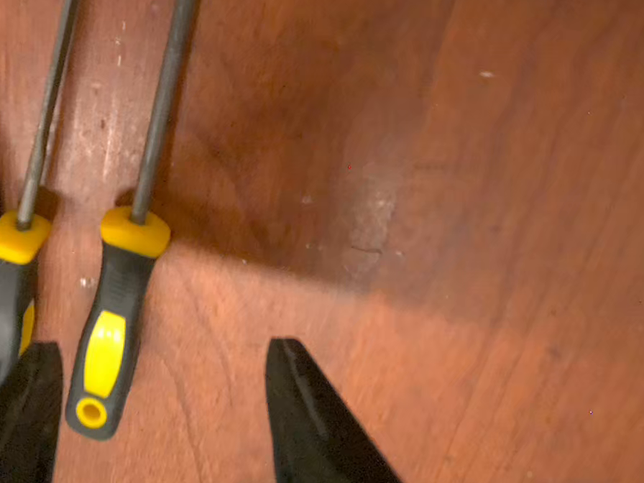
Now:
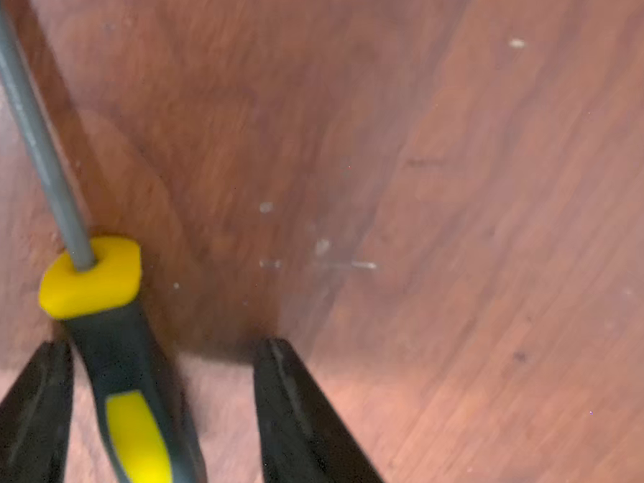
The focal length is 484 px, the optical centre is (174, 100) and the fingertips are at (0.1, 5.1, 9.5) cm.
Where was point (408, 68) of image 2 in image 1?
[402, 94]
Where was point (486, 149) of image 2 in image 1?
[479, 156]
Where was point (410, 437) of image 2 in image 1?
[460, 428]
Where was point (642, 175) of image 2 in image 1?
[630, 180]
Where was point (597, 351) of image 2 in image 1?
[634, 353]
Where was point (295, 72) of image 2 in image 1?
[318, 99]
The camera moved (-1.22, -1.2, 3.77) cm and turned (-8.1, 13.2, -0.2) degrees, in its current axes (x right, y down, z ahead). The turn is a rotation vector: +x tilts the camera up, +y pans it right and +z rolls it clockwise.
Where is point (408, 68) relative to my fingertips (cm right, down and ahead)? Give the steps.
Match in image 1: (402, 94)
Lens distortion: small
With the camera's turn undone = (402, 94) rotated by (8.1, -13.2, 0.2) degrees = (279, 28)
Shift in x = 279 - 408 = -129 px
Pixels from centre = 279 - 174 = 105 px
Depth = (focal length * move right - pixels from centre * move ahead) / shift = (484 * (-1.22) - 105 * 3.77) / (-129) = (-590.48 - 395.85) / (-129) = -986.33 / (-129) = 7.6 cm
Right of the camera = (x - centre x) * depth / focal length = (408 - 174) * 7.6 / 484 = 3.7 cm
Down from the camera = (y - centre y) * depth / focal length = (68 - 100) * 7.6 / 484 = -0.5 cm
Offset = (right, down, depth) - fingertips = (3.7, -0.5, 7.6) - (0.1, 5.1, 9.5) = (3.6, -5.6, -1.9) cm
Between the fingers? no
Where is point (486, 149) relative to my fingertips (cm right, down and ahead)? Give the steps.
Match in image 1: (479, 156)
Lens distortion: small
With the camera's turn undone = (479, 156) rotated by (8.1, -13.2, 0.2) degrees = (339, 86)
Shift in x = 339 - 486 = -147 px
Pixels from centre = 339 - 174 = 165 px
Depth = (focal length * move right - pixels from centre * move ahead) / shift = (484 * (-1.22) - 165 * 3.77) / (-147) = (-590.48 - 622.05) / (-147) = -1212.53 / (-147) = 8.2 cm
Right of the camera = (x - centre x) * depth / focal length = (486 - 174) * 8.2 / 484 = 5.3 cm
Down from the camera = (y - centre y) * depth / focal length = (149 - 100) * 8.2 / 484 = 0.8 cm
Offset = (right, down, depth) - fingertips = (5.3, 0.8, 8.2) - (0.1, 5.1, 9.5) = (5.2, -4.3, -1.3) cm
Between the fingers? no
